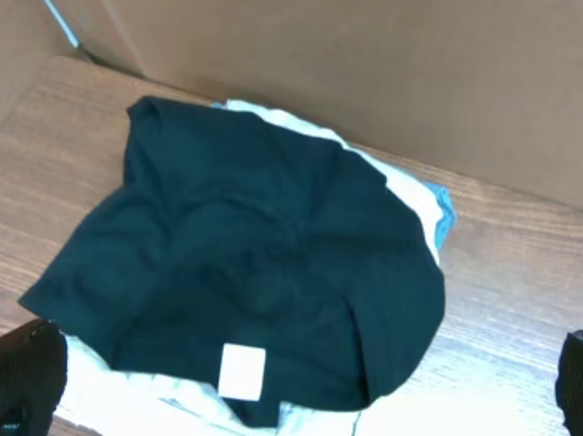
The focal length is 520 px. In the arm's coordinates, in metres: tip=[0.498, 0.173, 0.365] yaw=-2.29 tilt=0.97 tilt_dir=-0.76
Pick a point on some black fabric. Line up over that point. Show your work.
Black fabric: at (251, 246)
Where the gripper would land: (287, 425)
Gap right in the picture ≈ -0.030 m
Gap up in the picture ≈ 0.115 m
Picture right, in the arm's axes = (cos(yaw), sin(yaw)) = (cos(-2.29), sin(-2.29)) = (-0.659, -0.752)
Picture up, in the arm's axes = (-sin(yaw), cos(yaw)) = (0.752, -0.659)
Move = gap right * picture right + gap up * picture up = -0.030 * (-0.659, -0.752) + 0.115 * (0.752, -0.659) = (0.106, -0.053) m
Target = tip + move = (0.498, 0.173) + (0.106, -0.053) = (0.604, 0.120) m
Length of the move = sqrt(0.106^2 + (-0.053)^2) = 0.119 m
Lined up to begin with (within 0.02 m)? 0.119 >= 0.02, so no
